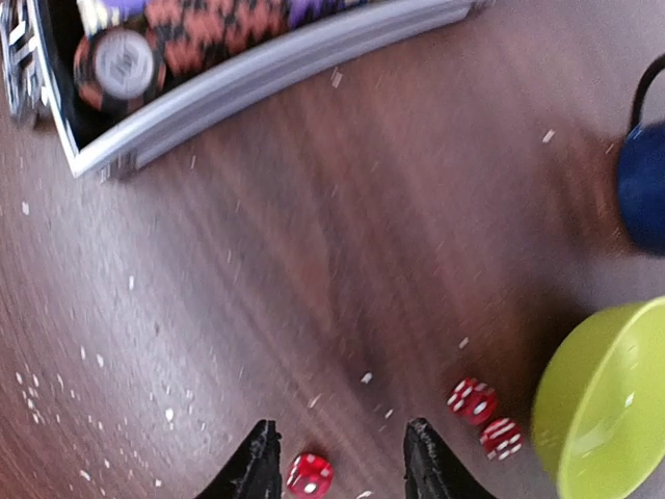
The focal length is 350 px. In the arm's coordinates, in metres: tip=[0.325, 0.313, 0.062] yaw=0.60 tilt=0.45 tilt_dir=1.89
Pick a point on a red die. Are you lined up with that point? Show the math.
Red die: at (310, 473)
Going straight down, the gripper lands at: (326, 377)
Gap right in the image ≈ -0.009 m
Gap up in the image ≈ -0.042 m
Image right, in the arm's axes = (cos(yaw), sin(yaw)) = (cos(0.60), sin(0.60)) = (0.825, 0.565)
Image up, in the arm's axes = (-sin(yaw), cos(yaw)) = (-0.565, 0.825)
Move = gap right * image right + gap up * image up = -0.009 * (0.825, 0.565) + (-0.042) * (-0.565, 0.825) = (0.016, -0.040) m
Target = tip + move = (0.325, 0.313) + (0.016, -0.040) = (0.341, 0.273) m
Length of the move = sqrt(0.016^2 + (-0.040)^2) = 0.043 m
Lined up (within 0.02 m)? 0.043 >= 0.02, so no
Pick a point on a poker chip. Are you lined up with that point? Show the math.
Poker chip: at (118, 62)
Going straight down, the gripper lands at: (326, 377)
Gap right in the image ≈ -0.081 m
Gap up in the image ≈ 0.127 m
Image right, in the arm's axes = (cos(yaw), sin(yaw)) = (cos(0.60), sin(0.60)) = (0.825, 0.565)
Image up, in the arm's axes = (-sin(yaw), cos(yaw)) = (-0.565, 0.825)
Move = gap right * image right + gap up * image up = -0.081 * (0.825, 0.565) + 0.127 * (-0.565, 0.825) = (-0.139, 0.059) m
Target = tip + move = (0.325, 0.313) + (-0.139, 0.059) = (0.186, 0.372) m
Length of the move = sqrt((-0.139)^2 + 0.059^2) = 0.151 m
Lined up (within 0.02 m)? 0.151 >= 0.02, so no
